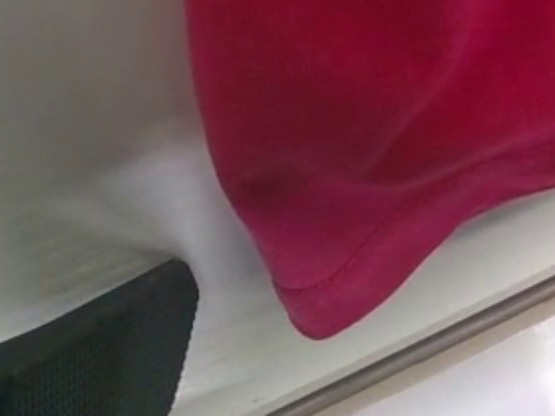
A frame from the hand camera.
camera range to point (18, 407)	3.7 inches
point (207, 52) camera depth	4.2 inches
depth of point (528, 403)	9.7 inches
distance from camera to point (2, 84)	4.5 inches
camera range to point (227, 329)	6.8 inches
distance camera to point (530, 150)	5.5 inches
